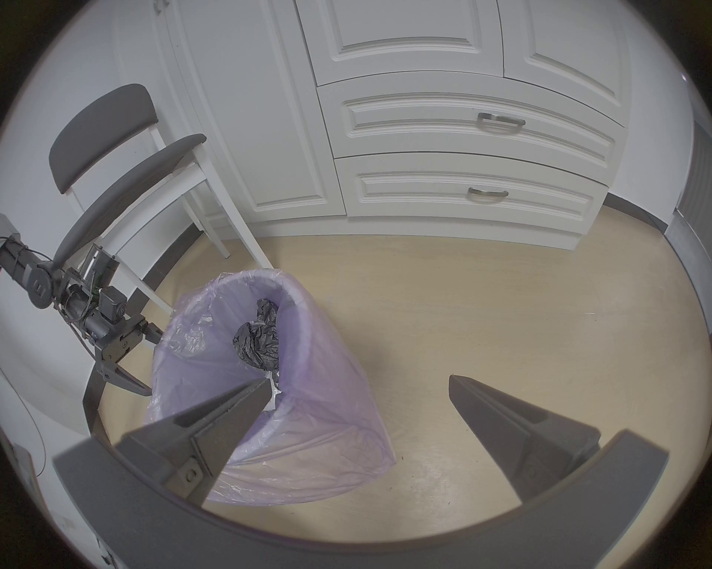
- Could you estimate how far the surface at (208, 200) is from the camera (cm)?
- Looks like 62.3 cm.
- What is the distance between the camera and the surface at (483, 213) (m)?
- About 0.457 m from the camera.
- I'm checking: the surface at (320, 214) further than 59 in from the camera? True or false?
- false
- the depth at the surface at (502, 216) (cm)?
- 44.3 cm or so.
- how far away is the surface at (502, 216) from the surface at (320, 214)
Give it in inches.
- I get 21.7 in.
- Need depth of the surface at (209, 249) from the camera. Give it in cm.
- About 81.4 cm from the camera.
